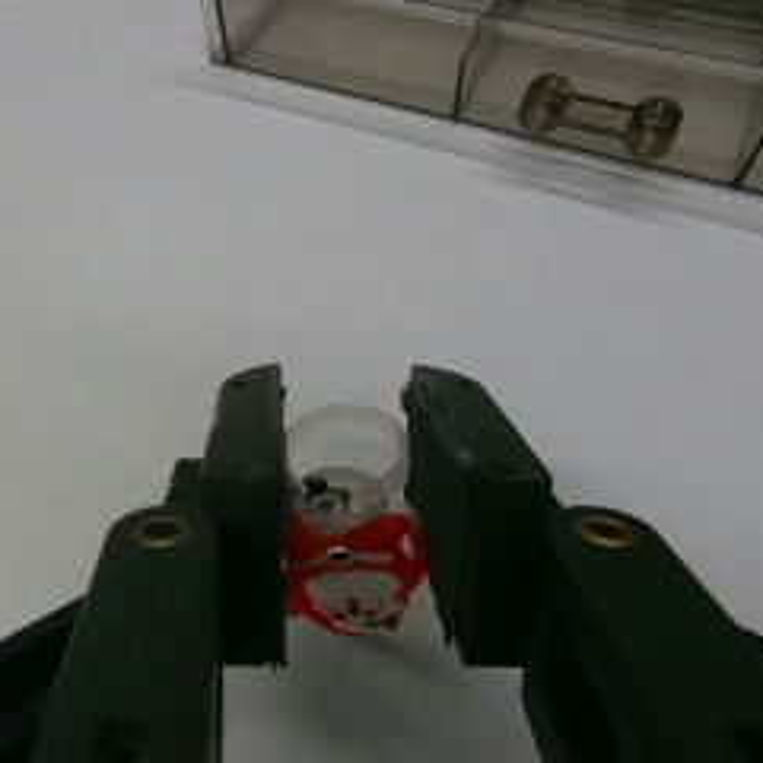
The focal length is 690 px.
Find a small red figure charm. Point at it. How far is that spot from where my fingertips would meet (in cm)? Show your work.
Where the fingertips would meet: at (342, 421), depth ≈ 11.2 cm
Small red figure charm: at (351, 535), depth ≈ 8.6 cm
Ahead = object depth - fingertip depth = 8.6 - 11.2 = -2.6 cm
Right of the fingertips ≈ -0.1 cm
Down from the fingertips ≈ 1.3 cm
Straight-line distance = √(ahead² + right² + down²) = √((-2.6)² + (-0.1)² + 1.3²) = 2.9 cm
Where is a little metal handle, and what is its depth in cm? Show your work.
Position in the image: (643, 125)
Edge pixels: (525, 96), (676, 133)
Span in pixels = √((676 - 525)² + (133 - 96)²) = 155 px
Physical span ≈ 3.5 cm
Distance = focal length × physical span / span in pixels = 690 × 3.5 / 155 = 15.6 cm
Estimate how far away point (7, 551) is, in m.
0.126
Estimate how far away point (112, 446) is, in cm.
13.7
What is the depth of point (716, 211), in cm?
16.3
